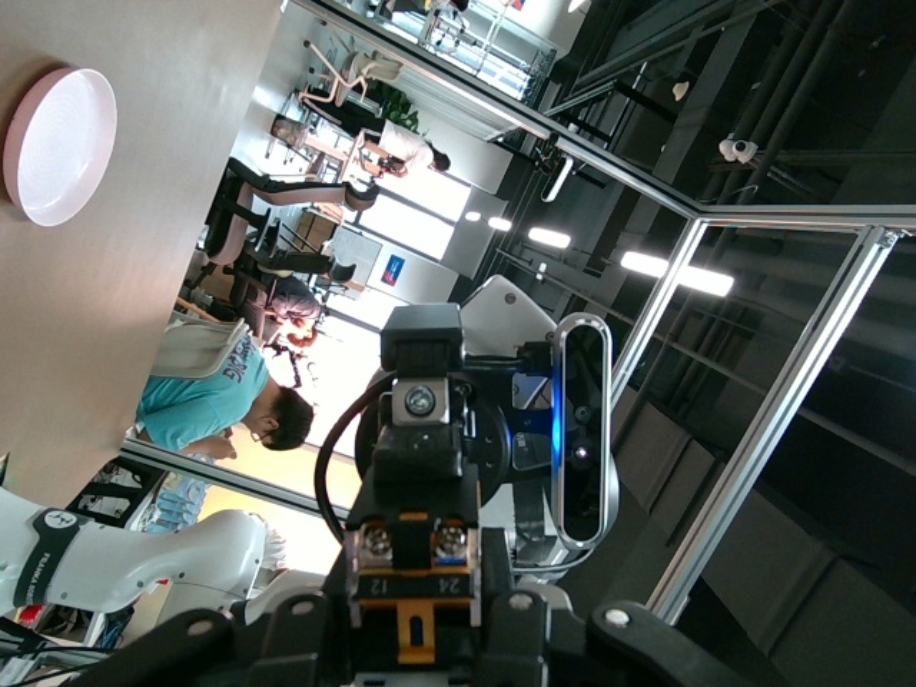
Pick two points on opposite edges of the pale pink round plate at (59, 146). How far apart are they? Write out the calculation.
Real size ≈ 17.0 cm
Edge pixels: (33, 221), (84, 69)
Size in pixels = sqrt((84 - 33)^2 + (221 - 69)^2) = 160 px
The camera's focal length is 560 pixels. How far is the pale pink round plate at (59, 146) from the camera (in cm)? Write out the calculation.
Depth = focal length * real size / size in pixels = 560 * 17.0 / 160 = 59.5 cm
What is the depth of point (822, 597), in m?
2.01
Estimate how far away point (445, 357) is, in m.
0.15
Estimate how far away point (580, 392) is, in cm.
24.1
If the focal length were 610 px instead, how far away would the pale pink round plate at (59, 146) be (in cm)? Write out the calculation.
Depth = focal length * real size / size in pixels = 610 * 17.0 / 160 = 64.8 cm
